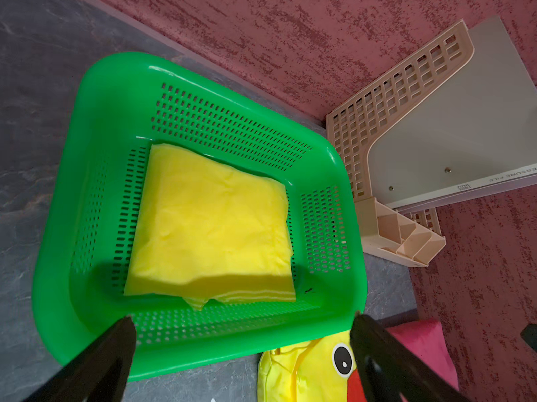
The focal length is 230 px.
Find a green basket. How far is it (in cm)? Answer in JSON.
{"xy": [144, 102], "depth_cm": 25.9}
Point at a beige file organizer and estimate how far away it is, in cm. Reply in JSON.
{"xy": [390, 92], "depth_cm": 45.8}
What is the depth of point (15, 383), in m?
0.19
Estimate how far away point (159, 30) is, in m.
0.39
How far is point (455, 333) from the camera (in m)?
0.58
